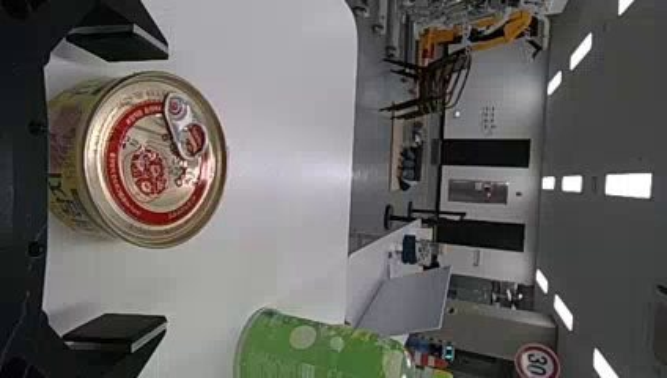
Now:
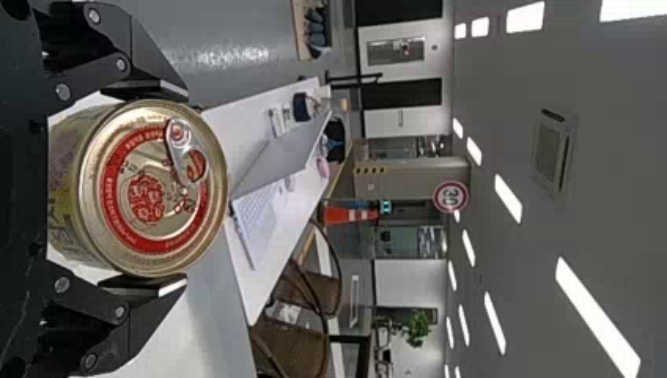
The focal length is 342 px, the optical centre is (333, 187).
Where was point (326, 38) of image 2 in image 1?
[415, 173]
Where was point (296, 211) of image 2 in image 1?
hidden
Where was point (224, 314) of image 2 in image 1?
out of view
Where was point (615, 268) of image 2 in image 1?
out of view
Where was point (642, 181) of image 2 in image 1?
out of view
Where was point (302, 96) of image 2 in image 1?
[413, 240]
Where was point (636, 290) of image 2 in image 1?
out of view
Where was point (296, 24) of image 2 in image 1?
[393, 160]
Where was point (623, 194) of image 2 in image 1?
out of view
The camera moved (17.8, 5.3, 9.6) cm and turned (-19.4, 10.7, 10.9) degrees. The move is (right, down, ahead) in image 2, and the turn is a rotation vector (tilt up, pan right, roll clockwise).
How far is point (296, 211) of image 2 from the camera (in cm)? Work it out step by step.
Same point in image 1: hidden, so can't triangulate
Estimated depth ≈ 139.3 cm
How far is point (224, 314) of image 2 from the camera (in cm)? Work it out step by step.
Same point in image 1: out of view, so can't triangulate
Estimated depth ≈ 48.6 cm
